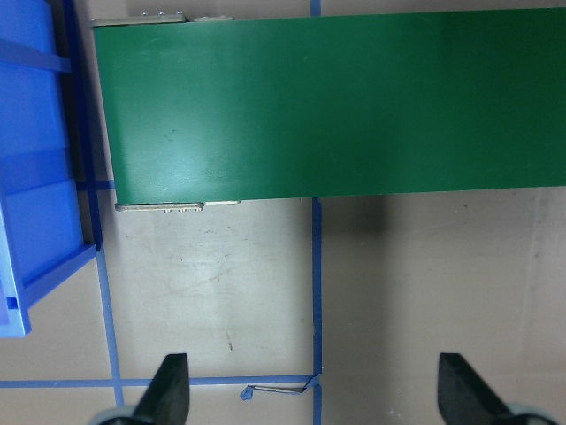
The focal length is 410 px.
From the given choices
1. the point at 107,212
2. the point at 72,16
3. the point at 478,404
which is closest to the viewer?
the point at 478,404

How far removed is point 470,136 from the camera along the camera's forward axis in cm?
37.1

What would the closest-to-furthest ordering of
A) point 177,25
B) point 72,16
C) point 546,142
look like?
point 177,25, point 546,142, point 72,16

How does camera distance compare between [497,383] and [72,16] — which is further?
[497,383]

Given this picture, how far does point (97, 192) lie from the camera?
443mm

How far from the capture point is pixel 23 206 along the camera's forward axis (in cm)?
34.7

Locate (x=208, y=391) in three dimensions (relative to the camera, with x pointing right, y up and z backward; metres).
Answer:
(-0.100, -0.218, -0.502)

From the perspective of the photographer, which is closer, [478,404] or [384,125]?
[478,404]

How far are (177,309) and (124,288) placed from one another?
64 millimetres

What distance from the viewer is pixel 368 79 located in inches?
14.20

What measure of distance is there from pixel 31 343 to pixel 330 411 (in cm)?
36.7

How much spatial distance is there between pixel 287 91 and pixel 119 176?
0.17 meters

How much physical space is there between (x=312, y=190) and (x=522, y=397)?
387 millimetres

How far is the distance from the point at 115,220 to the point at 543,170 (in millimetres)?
432

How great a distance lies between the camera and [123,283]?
1.539ft

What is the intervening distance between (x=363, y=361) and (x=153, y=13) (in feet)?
1.45

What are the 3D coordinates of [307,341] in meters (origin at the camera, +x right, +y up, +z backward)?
(0.020, -0.152, -0.487)

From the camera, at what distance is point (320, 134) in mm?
369

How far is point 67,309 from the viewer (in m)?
0.47

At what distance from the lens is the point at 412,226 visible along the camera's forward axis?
17.93 inches

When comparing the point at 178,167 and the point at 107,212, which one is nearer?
the point at 178,167

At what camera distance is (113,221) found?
451 millimetres

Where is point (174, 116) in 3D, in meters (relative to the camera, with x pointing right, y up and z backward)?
(-0.102, 0.085, -0.365)
